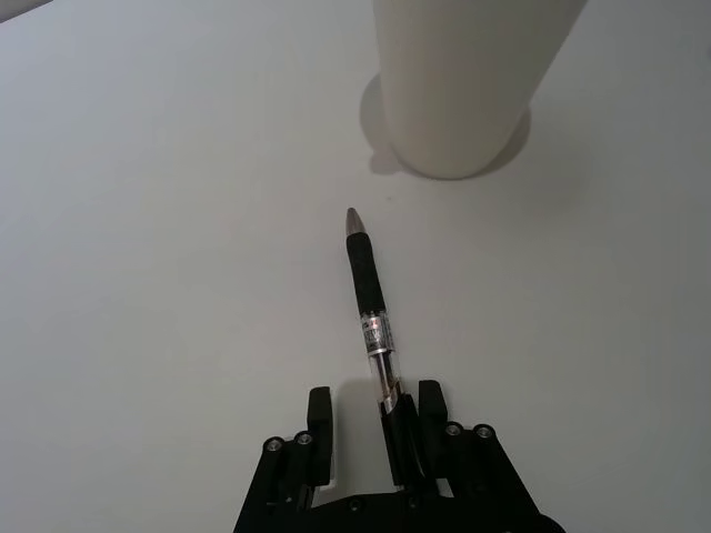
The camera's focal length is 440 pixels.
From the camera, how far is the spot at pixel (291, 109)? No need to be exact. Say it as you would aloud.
twenty-four centimetres
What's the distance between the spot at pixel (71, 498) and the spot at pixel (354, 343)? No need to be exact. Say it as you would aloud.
twelve centimetres
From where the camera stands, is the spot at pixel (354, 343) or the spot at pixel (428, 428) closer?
the spot at pixel (428, 428)
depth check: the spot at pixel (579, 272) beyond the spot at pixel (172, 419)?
yes
